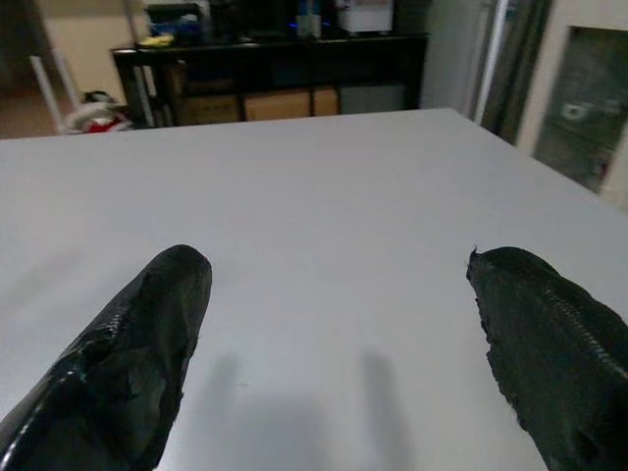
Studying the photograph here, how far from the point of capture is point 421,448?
7.51 inches

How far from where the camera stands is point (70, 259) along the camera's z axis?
1.059 feet

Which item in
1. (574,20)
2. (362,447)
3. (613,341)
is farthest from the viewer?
(574,20)

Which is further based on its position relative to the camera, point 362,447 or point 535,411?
point 362,447

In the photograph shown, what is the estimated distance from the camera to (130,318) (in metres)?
0.067

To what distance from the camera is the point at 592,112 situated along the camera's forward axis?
86.9cm

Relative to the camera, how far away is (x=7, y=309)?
0.277 meters

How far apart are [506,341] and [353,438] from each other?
0.443 ft

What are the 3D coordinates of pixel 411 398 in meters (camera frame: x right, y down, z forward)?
(0.052, 0.090, 0.213)

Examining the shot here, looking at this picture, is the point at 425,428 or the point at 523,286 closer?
the point at 523,286

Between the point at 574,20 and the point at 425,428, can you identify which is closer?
the point at 425,428

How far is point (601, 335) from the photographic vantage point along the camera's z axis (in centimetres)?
6.3

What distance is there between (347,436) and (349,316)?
8.2 centimetres

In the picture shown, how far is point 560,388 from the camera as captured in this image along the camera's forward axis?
0.069 meters

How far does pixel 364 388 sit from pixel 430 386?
0.037 metres

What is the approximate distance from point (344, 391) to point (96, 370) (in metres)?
0.178

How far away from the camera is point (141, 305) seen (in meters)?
0.070

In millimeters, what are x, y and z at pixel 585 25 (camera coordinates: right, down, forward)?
(575, -441, 836)

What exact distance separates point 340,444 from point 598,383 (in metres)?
0.156

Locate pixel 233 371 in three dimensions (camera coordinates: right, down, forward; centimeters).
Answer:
(-4.7, 8.0, 22.8)

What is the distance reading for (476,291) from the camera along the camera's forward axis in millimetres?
100

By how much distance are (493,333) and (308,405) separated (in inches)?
5.63

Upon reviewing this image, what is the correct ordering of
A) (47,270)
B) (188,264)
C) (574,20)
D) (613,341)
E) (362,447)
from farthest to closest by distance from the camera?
(574,20)
(47,270)
(362,447)
(188,264)
(613,341)
